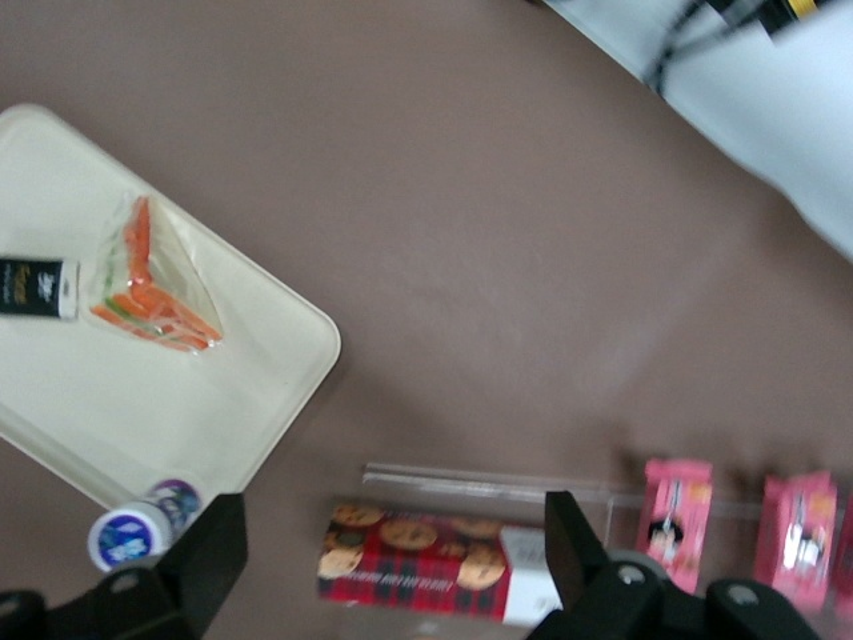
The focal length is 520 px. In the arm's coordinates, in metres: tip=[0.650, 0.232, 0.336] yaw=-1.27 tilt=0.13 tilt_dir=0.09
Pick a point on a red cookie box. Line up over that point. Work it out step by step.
Red cookie box: pixel (415, 559)
Where the gripper would land: (415, 375)
Offset right in the picture ≈ -0.002 m
Offset up in the picture ≈ -0.128 m
Picture right, in the arm's axes = (cos(yaw), sin(yaw)) = (cos(-1.27), sin(-1.27)) = (0.296, -0.955)
Picture up, in the arm's axes = (-sin(yaw), cos(yaw)) = (0.955, 0.296)
Move = offset right * picture right + offset up * picture up = -0.002 * (0.296, -0.955) + (-0.128) * (0.955, 0.296) = (-0.123, -0.036) m
Target = tip + move = (0.650, 0.232) + (-0.123, -0.036) = (0.527, 0.196) m
Length of the move = sqrt((-0.123)^2 + (-0.036)^2) = 0.128 m
Lined up already (within 0.02 m)? 0.128 >= 0.02, so no
